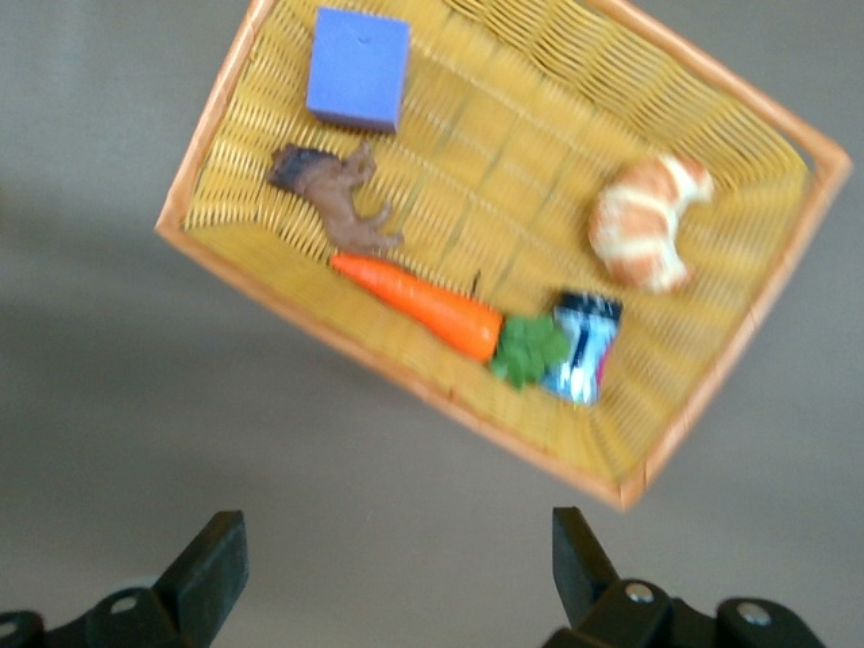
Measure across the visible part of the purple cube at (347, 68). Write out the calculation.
Real span ≈ 6.2 cm
Opposite edges: (309, 63), (406, 77)
Span in pixels = √((406 − 309)² + (77 − 63)²) = 98 px
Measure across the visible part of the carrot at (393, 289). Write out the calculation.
Real span ≈ 14.0 cm
Opposite edges: (330, 257), (496, 341)
Span in pixels = √((496 − 330)² + (341 − 257)²) = 186 px
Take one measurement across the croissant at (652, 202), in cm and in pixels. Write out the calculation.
Real span ≈ 9.4 cm
Opposite edges: (627, 284), (667, 155)
Span in pixels = √((667 − 627)² + (284 − 155)²) = 135 px
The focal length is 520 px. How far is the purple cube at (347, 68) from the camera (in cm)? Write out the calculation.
Distance from the camera = focal length × real span ÷ span in pixels = 520 × 6.2 ÷ 98 = 32.9 cm
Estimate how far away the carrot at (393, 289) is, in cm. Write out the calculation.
Distance from the camera = focal length × real span ÷ span in pixels = 520 × 14.0 ÷ 186 = 39.1 cm
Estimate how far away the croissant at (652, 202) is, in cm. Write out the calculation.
Distance from the camera = focal length × real span ÷ span in pixels = 520 × 9.4 ÷ 135 = 36.2 cm
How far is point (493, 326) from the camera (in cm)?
38.8
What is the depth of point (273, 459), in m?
0.42
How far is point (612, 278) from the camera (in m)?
0.41
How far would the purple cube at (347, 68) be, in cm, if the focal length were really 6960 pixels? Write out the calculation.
Distance from the camera = focal length × real span ÷ span in pixels = 6960 × 6.2 ÷ 98 = 440.3 cm
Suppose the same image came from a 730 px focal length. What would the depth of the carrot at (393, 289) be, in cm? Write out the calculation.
Distance from the camera = focal length × real span ÷ span in pixels = 730 × 14.0 ÷ 186 = 54.9 cm
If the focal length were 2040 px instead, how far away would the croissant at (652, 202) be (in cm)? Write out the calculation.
Distance from the camera = focal length × real span ÷ span in pixels = 2040 × 9.4 ÷ 135 = 142.0 cm
